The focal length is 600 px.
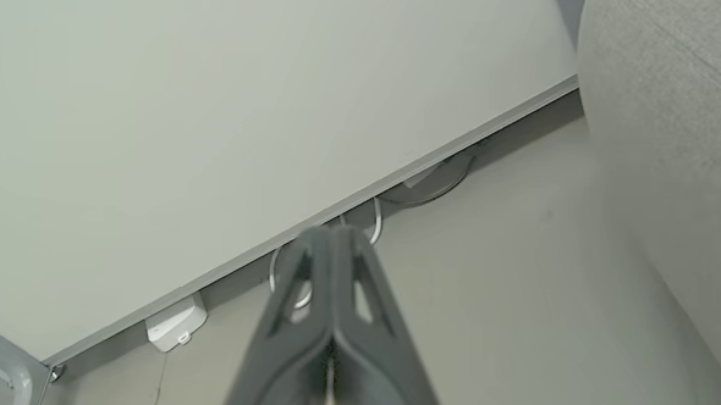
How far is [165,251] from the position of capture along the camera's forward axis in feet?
2.714

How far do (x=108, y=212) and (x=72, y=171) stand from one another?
73mm

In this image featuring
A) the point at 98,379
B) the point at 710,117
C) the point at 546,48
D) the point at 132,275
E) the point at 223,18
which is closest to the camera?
the point at 710,117

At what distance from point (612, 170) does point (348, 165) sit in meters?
0.383

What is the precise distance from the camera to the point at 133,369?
926 mm

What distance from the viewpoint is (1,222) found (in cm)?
75.8

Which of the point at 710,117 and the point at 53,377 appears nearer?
the point at 710,117

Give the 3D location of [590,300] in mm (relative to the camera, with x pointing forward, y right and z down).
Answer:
(629, 239, 103)

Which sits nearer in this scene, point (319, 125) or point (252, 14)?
point (252, 14)

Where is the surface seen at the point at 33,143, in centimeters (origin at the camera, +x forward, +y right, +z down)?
(70.1, -39.4, -7.2)

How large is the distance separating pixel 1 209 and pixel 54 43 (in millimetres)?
250

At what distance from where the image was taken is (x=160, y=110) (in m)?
0.701

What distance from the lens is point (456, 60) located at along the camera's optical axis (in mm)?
722

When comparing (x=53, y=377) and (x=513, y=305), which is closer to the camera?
(x=513, y=305)

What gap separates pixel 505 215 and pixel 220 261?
40.1cm

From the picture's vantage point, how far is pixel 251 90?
2.309 ft

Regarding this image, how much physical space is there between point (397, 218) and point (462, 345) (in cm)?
25.1

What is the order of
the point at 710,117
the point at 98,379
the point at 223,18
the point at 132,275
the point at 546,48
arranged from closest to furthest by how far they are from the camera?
the point at 710,117 < the point at 223,18 < the point at 546,48 < the point at 132,275 < the point at 98,379

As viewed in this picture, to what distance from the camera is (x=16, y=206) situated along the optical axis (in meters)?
0.748

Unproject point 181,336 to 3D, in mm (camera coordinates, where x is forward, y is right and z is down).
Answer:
(908, -278, 207)

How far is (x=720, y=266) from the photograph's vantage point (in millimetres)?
307

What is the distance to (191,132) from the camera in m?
0.725

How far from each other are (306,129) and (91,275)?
0.380 m
